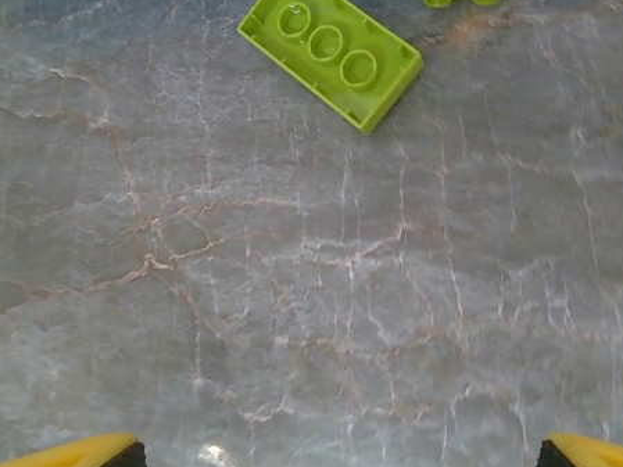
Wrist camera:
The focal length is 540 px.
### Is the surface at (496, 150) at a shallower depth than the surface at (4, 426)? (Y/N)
Y

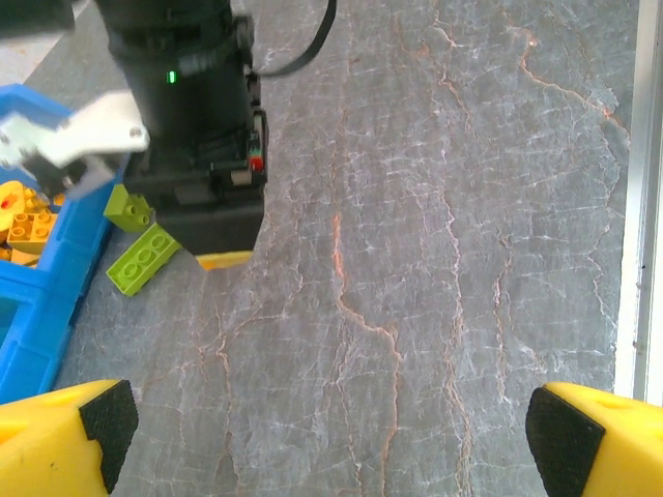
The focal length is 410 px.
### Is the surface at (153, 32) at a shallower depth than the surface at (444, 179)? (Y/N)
Y

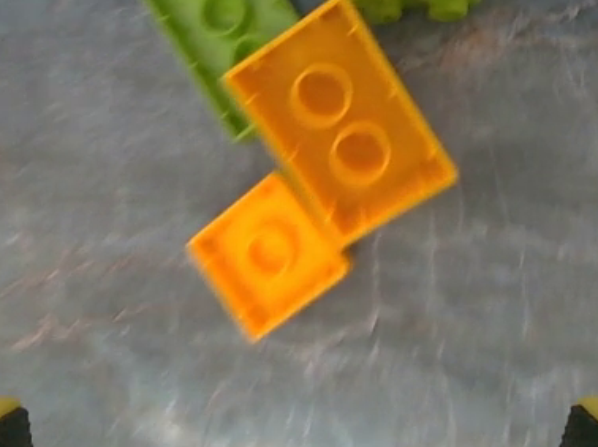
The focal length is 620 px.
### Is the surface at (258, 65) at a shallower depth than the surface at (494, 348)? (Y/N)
Y

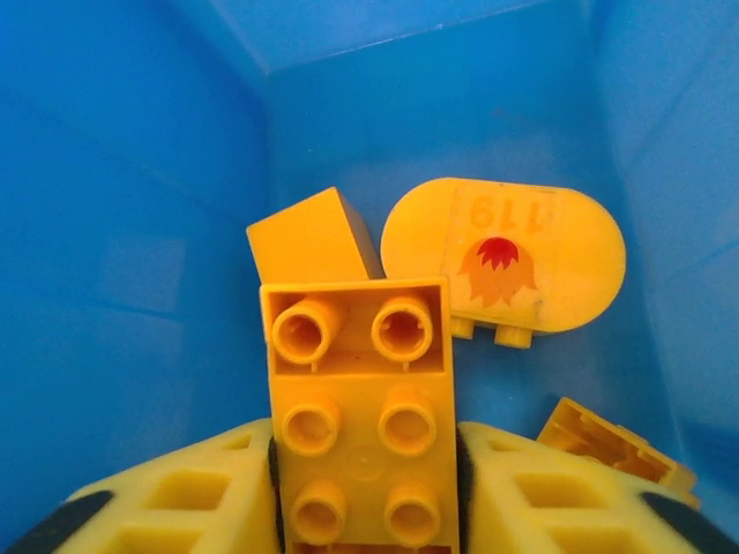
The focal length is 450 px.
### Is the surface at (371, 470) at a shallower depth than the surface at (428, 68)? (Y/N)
Y

